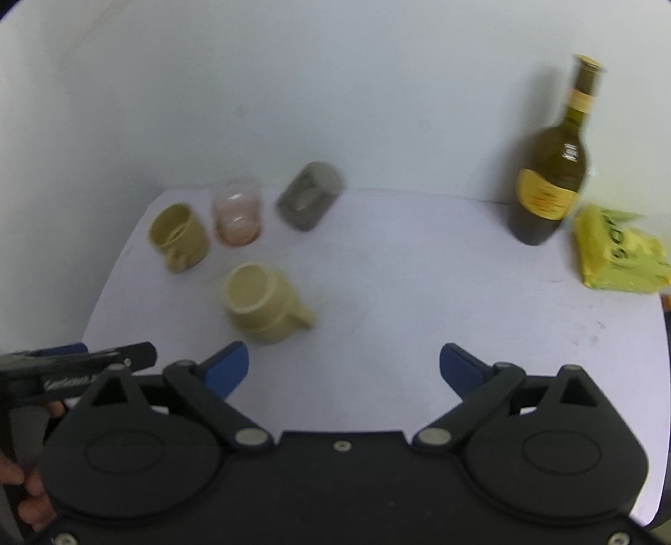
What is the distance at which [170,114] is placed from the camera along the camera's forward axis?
41.0cm

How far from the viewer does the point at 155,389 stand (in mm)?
73

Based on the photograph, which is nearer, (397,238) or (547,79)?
(547,79)

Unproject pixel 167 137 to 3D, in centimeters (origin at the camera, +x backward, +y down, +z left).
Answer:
(-45.6, -25.4, 31.9)

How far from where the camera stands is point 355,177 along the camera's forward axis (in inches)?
17.90

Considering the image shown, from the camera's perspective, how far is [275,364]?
0.338 meters

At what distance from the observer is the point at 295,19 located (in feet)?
0.857

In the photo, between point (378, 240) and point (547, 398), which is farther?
point (378, 240)

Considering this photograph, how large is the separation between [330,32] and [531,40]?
0.726ft

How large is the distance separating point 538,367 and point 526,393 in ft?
0.924

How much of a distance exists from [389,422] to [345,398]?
5.3cm

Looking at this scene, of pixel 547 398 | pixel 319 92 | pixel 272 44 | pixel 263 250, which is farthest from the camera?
pixel 263 250

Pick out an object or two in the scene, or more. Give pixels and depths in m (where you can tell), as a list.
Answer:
- wine bottle [550, 167]: 0.284 m
- yellow tissue pack [619, 251]

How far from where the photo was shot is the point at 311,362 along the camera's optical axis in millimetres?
333

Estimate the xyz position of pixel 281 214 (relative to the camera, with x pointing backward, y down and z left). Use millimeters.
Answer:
(-449, -94, 93)

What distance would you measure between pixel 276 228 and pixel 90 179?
61.6 cm

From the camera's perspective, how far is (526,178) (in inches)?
12.90

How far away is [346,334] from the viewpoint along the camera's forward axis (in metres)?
0.343
